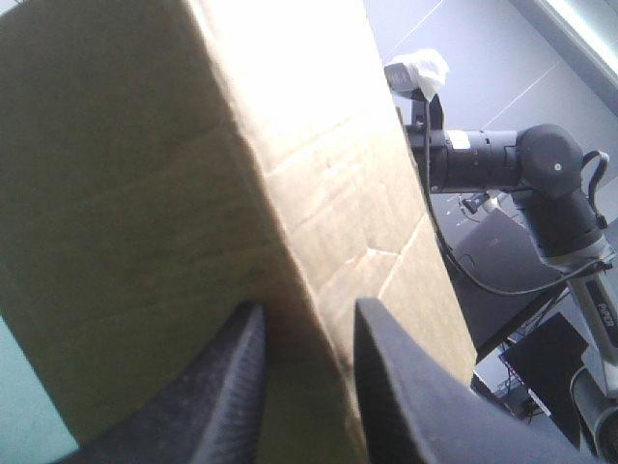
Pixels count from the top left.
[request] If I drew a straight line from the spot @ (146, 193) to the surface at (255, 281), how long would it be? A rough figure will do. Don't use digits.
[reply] Three centimetres
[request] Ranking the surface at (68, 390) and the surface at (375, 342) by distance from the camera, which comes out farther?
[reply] The surface at (68, 390)
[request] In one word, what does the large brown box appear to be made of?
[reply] Cardboard
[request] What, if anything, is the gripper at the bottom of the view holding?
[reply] The gripper does not appear to be holding anything, although its open fingers are in front of a large brown box.
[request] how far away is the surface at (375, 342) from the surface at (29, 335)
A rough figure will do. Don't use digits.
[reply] Ten centimetres
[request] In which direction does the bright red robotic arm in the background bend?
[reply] The robotic arm is black and silver, not red.
